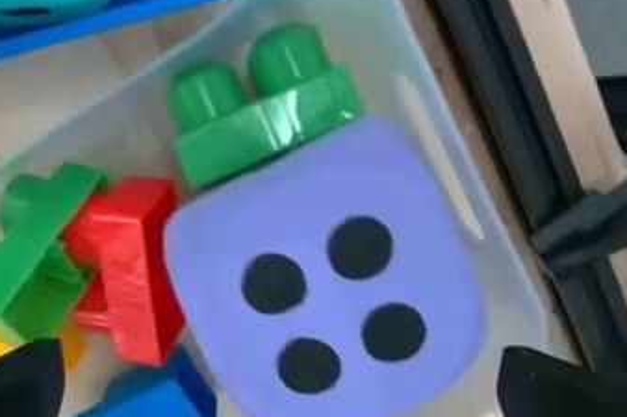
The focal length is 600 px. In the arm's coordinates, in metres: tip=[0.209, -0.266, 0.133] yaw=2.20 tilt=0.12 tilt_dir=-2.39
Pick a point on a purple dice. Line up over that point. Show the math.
Purple dice: pixel (319, 260)
Going straight down, the gripper lands at: (269, 282)
Gap right in the picture ~ 0.013 m
Gap up in the picture ~ 0.006 m
Picture right, in the arm's axes = (cos(yaw), sin(yaw)) = (cos(2.20), sin(2.20)) = (-0.589, 0.808)
Picture up, in the arm's axes = (-sin(yaw), cos(yaw)) = (-0.808, -0.589)
Move = gap right * picture right + gap up * picture up = 0.013 * (-0.589, 0.808) + 0.006 * (-0.808, -0.589) = (-0.013, 0.007) m
New position = tip + move = (0.209, -0.266) + (-0.013, 0.007) = (0.196, -0.259) m
Distance to move = sqrt((-0.013)**2 + 0.007**2) = 0.015 m
Lined up to begin with (within 0.02 m)? 0.015 < 0.02, so yes
